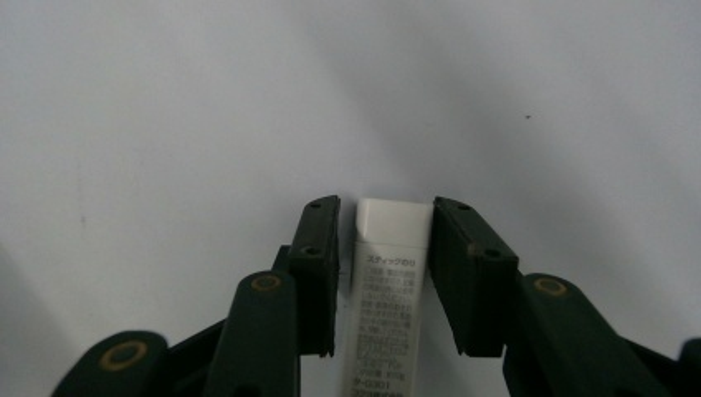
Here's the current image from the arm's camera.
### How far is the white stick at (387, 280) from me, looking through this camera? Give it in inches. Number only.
3.7

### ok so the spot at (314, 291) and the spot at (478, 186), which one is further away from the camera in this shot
spot at (478, 186)

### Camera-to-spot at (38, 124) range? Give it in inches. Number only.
4.5

